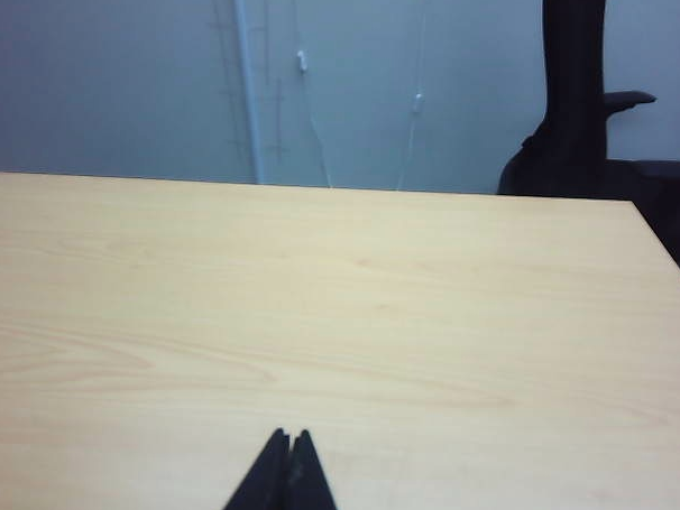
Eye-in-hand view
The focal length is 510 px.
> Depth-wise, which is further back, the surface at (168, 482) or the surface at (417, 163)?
surface at (417, 163)
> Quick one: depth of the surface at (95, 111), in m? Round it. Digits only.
2.1
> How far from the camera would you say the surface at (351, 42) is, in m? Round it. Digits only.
1.9
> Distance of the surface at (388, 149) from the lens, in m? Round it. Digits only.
2.1
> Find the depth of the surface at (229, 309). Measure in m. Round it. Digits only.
0.5
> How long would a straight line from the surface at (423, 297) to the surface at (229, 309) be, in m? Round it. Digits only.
0.2
